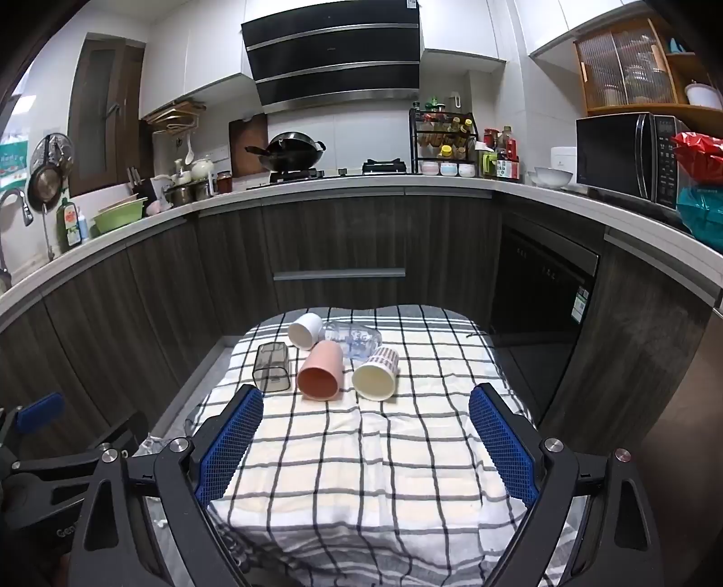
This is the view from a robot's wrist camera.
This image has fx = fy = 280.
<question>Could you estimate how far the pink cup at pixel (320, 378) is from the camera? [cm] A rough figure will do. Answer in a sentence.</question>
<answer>Measured from the camera, the pink cup at pixel (320, 378) is 47 centimetres away.</answer>
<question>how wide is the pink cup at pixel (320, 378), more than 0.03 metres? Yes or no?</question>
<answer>yes</answer>
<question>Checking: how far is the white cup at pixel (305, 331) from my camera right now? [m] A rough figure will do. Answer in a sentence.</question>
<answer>The camera sees the white cup at pixel (305, 331) at a depth of 0.59 metres.</answer>
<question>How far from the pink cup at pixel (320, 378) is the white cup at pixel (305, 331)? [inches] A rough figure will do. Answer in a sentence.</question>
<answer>The segment joining the white cup at pixel (305, 331) and the pink cup at pixel (320, 378) has a length of 6 inches.</answer>
